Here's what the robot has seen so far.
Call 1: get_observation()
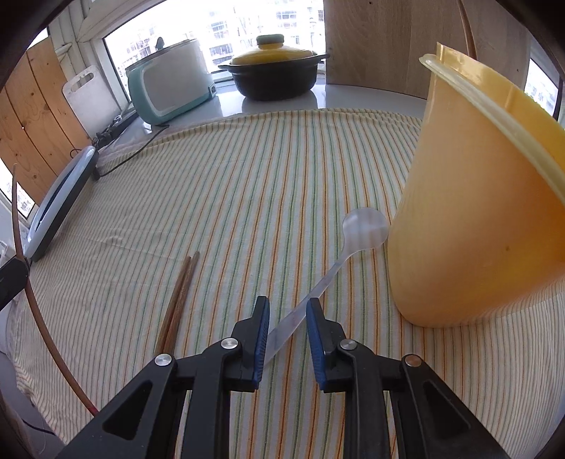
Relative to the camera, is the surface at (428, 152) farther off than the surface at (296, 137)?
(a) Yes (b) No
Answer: b
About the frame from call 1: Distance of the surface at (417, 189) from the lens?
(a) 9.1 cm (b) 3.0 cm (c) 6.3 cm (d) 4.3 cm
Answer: a
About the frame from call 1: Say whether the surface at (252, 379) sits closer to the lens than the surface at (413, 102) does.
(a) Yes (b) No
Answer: a
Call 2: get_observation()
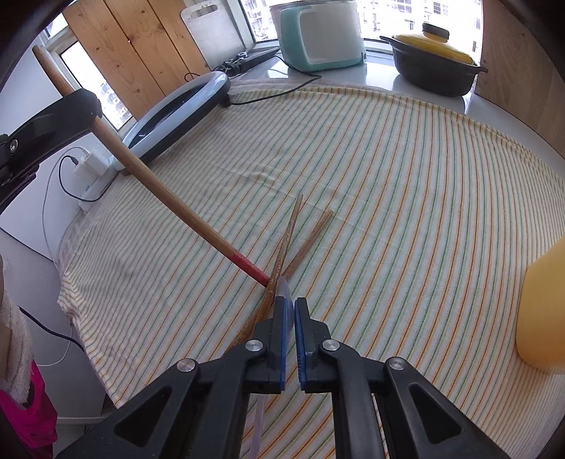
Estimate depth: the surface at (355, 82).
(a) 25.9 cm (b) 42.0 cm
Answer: a
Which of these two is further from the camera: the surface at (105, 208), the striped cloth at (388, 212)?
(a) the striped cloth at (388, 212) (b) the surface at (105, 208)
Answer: b
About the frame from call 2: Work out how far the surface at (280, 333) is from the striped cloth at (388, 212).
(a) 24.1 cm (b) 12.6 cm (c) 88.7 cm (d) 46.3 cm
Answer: b
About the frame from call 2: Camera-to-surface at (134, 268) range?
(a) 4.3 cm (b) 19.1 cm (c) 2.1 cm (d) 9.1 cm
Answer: b
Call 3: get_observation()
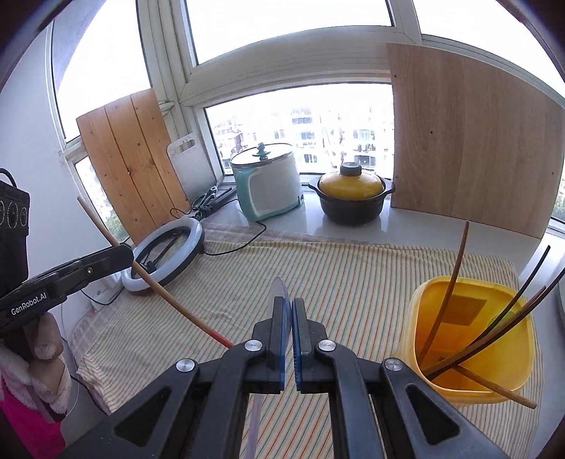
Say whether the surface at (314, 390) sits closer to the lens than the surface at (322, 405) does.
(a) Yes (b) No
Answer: a
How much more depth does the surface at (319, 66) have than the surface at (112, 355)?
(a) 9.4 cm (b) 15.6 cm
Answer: a
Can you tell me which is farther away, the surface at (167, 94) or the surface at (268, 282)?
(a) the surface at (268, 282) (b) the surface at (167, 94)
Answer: b
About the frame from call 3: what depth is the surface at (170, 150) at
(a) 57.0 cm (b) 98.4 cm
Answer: a
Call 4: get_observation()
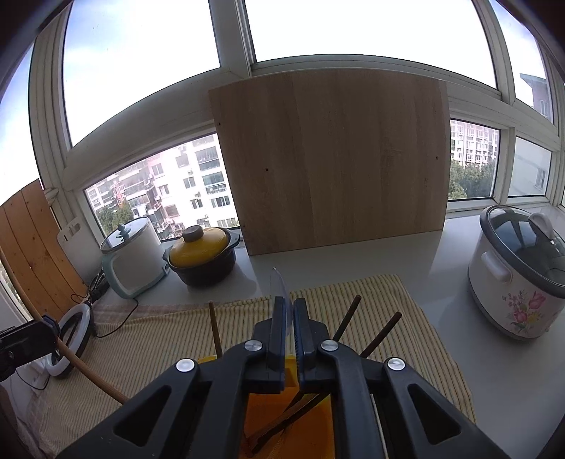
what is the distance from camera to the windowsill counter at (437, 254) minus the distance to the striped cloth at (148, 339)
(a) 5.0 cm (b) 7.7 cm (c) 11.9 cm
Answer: b
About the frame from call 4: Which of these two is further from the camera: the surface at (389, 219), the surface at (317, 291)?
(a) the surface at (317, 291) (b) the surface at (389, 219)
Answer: b
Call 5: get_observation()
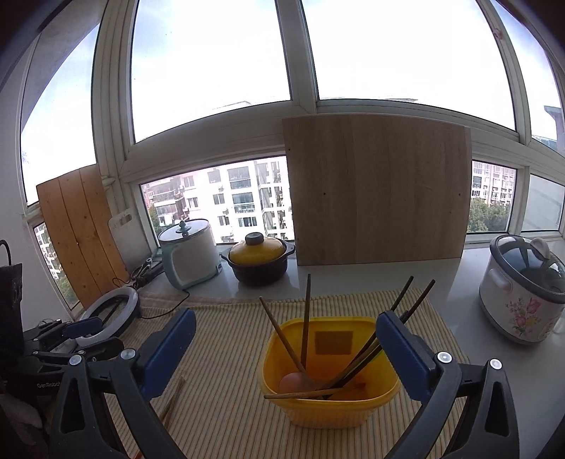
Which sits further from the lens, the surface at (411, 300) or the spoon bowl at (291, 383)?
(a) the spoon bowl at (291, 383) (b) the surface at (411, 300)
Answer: b
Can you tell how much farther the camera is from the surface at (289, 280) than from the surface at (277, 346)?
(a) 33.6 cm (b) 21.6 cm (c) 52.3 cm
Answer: a
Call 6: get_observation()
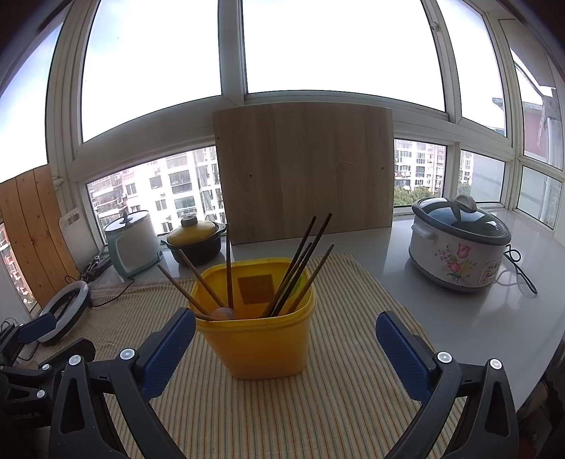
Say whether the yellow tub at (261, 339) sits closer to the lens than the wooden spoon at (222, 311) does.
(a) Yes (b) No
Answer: a
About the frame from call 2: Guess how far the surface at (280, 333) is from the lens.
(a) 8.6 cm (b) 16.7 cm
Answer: a
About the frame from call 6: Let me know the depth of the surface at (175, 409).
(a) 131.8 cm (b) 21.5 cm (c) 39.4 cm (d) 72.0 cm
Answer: b
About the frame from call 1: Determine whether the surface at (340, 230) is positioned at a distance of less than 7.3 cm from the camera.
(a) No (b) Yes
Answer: a
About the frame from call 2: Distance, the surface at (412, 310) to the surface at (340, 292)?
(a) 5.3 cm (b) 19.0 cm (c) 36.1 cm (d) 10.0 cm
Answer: a
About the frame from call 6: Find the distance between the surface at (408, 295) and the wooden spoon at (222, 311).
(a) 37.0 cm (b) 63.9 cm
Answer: a
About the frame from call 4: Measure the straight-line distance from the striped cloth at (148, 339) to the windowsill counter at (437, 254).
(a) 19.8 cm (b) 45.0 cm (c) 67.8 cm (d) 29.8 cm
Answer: c
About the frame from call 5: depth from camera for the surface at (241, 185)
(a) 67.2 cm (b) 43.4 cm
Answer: a
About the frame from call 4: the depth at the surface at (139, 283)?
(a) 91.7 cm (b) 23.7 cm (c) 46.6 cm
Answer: c
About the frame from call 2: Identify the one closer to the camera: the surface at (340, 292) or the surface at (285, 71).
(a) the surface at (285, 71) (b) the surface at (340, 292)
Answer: b
